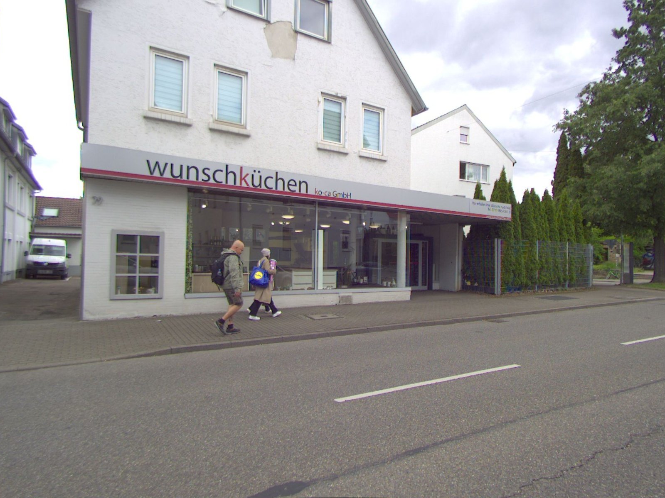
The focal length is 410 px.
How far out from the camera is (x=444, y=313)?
1067cm

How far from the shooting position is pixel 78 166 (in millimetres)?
8426

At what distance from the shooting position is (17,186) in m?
26.3

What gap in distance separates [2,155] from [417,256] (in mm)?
20366

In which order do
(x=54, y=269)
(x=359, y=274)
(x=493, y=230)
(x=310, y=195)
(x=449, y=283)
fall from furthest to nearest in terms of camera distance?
1. (x=54, y=269)
2. (x=449, y=283)
3. (x=493, y=230)
4. (x=359, y=274)
5. (x=310, y=195)

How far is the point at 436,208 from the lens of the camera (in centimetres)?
1349

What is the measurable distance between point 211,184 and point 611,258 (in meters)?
48.1

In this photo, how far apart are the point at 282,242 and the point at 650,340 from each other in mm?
15854

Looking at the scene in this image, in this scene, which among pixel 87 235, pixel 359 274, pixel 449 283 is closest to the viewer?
pixel 87 235

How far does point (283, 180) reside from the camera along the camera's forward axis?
1066cm

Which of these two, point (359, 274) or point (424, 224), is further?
point (424, 224)

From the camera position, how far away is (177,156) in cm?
936

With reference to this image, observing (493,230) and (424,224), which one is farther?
(424,224)

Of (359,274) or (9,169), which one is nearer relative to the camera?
(359,274)

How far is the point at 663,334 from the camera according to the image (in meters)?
7.93

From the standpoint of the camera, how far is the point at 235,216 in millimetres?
15720

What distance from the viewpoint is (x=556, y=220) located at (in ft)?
60.8

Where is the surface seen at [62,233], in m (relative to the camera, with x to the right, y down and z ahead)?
(-20.48, -1.17, 31.74)

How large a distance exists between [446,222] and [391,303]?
24.1 ft

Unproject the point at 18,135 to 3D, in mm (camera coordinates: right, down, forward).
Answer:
(-20013, -6999, 26859)

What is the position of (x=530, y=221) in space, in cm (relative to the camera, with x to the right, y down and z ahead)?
(826, -109, 1678)

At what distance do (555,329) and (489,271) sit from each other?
7576 mm

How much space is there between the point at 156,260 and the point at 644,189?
26.9 metres
